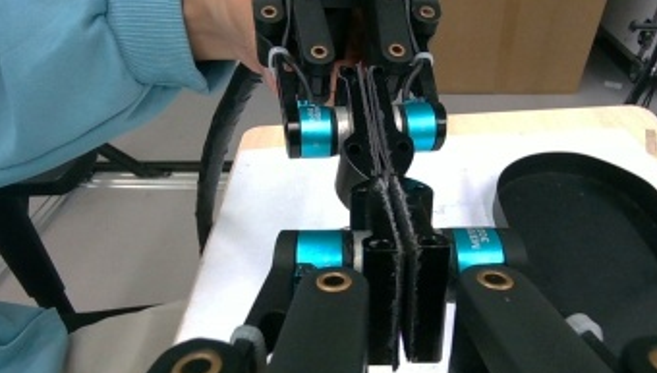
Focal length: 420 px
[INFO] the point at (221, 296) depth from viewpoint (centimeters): 39.2
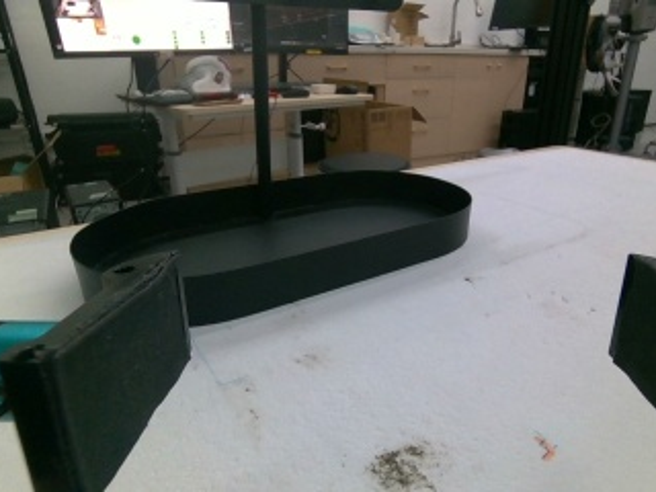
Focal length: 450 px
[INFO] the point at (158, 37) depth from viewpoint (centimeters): 153.6
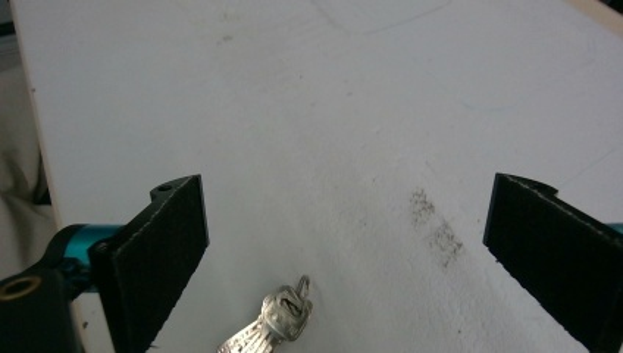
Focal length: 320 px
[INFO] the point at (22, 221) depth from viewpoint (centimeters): 32.7
